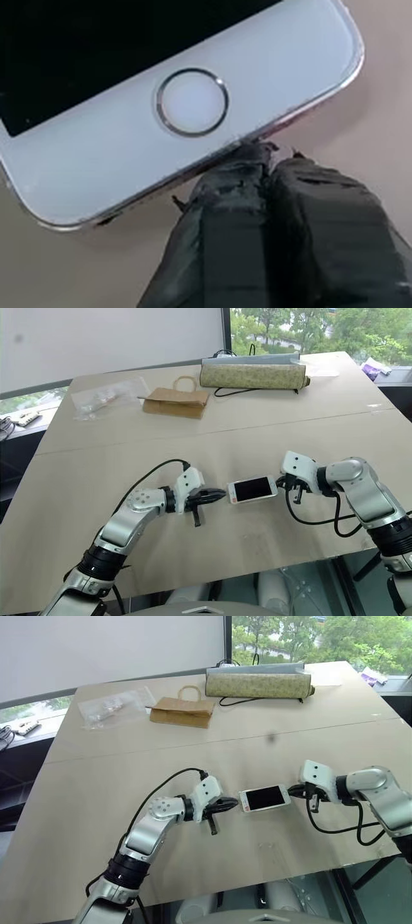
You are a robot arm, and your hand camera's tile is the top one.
check: width of the round home button at pixel x=193, y=99 < 0.9 inches?
Yes
